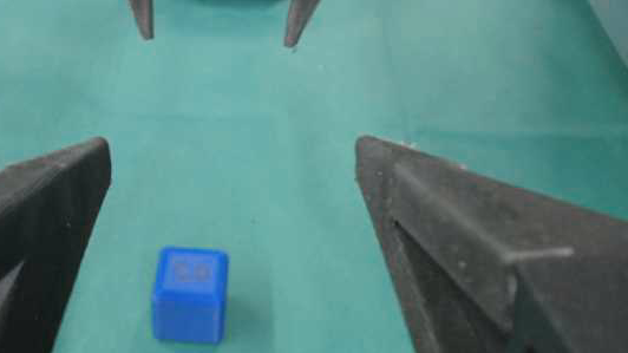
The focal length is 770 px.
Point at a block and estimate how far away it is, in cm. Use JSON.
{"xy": [189, 294], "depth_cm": 40.4}
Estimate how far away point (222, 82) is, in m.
0.619
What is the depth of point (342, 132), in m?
0.585
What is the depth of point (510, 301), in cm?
8.7
